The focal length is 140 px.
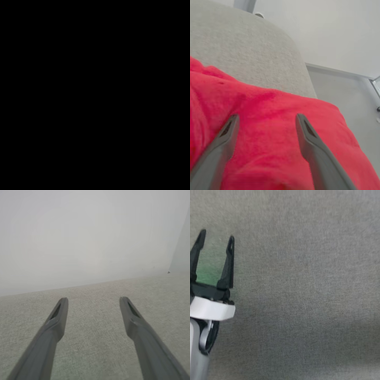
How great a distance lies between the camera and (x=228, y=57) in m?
0.194

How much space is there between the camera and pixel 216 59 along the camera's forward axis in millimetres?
180

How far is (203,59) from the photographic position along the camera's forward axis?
0.168 metres

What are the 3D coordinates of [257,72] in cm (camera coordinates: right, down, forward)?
(-4.1, -3.3, 20.4)

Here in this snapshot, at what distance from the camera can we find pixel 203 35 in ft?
0.635

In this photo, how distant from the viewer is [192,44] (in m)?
0.173

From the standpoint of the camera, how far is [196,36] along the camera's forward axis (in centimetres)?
18.6

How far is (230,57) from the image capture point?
0.196 m

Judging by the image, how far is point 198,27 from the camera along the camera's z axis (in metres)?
0.200

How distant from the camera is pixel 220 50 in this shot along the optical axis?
0.636ft
